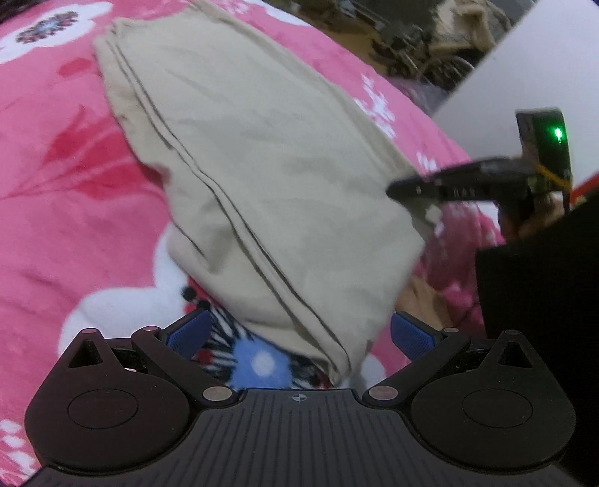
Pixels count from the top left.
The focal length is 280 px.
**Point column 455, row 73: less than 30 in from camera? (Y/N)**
N

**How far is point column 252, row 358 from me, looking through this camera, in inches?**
~6.7 in

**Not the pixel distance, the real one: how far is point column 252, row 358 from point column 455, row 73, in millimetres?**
~1881 mm

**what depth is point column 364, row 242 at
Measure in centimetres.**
~23.5 cm

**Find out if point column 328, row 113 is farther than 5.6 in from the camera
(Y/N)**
Y

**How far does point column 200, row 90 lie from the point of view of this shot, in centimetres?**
~23.4 cm

